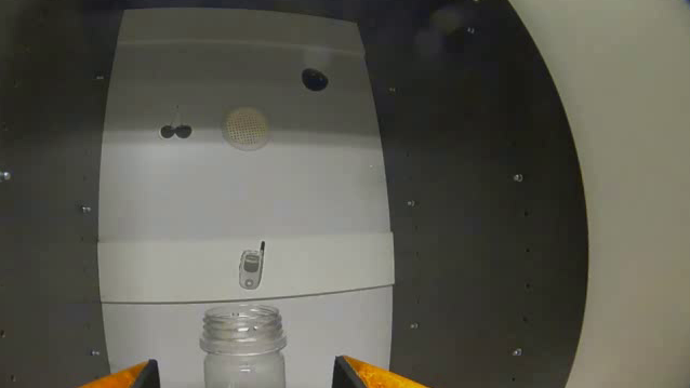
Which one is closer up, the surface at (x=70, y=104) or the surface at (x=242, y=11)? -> It looks like the surface at (x=70, y=104) is nearer.
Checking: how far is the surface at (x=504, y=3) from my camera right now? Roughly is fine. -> It's about 0.22 m away.
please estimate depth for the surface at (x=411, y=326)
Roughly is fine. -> That's 0.36 m.
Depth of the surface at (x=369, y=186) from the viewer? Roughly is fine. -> It's roughly 0.41 m from the lens.
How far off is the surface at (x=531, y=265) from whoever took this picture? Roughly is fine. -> I'd say 0.22 m.
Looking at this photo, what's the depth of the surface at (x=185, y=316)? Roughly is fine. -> The surface at (x=185, y=316) sits about 0.30 m away.
